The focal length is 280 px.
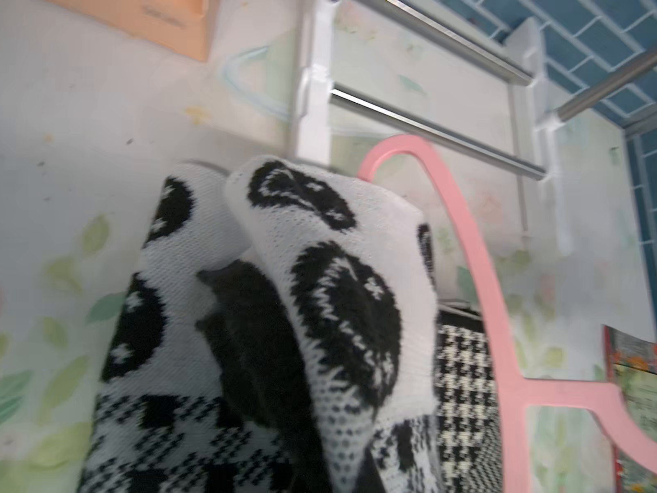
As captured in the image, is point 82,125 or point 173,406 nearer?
point 173,406

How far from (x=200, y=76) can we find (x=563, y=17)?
0.620m

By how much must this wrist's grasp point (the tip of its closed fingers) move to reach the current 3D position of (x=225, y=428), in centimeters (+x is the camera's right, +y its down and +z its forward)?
(-7.9, 7.1, 10.8)

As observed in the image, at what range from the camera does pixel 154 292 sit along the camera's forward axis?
0.689 feet

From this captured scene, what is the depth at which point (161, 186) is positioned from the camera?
24.4cm

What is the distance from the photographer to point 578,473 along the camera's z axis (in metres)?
0.360

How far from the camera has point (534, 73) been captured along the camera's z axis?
47.0 centimetres

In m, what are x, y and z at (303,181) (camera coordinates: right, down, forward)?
(-0.016, -0.037, 0.175)

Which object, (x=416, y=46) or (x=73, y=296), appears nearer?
(x=73, y=296)

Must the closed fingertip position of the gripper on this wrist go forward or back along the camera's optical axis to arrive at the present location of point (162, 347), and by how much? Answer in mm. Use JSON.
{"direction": "forward", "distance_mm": 108}

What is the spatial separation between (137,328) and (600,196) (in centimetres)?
80.2

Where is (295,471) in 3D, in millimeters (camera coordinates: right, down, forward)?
(-11, 69, 87)

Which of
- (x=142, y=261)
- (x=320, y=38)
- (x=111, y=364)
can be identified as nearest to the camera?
(x=111, y=364)

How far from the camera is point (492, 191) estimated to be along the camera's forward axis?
0.417 meters

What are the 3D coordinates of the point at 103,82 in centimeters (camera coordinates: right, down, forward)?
(-18.9, -12.9, 24.5)

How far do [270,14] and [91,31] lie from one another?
17.3cm

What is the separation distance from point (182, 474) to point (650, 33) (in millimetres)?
920

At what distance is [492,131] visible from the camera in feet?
1.470

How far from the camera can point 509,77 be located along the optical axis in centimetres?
47.5

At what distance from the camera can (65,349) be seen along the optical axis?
0.197 m

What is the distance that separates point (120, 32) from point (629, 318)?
857mm

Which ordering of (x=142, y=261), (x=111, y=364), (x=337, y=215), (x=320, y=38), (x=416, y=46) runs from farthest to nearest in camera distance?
(x=416, y=46)
(x=320, y=38)
(x=142, y=261)
(x=111, y=364)
(x=337, y=215)

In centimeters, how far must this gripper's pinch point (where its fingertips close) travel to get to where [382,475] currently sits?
3.0

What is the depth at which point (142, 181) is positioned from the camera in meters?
0.240

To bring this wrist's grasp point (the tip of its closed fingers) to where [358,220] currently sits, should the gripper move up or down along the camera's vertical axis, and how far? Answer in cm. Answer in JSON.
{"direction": "up", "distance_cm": 7.1}

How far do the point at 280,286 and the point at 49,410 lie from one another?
0.675ft
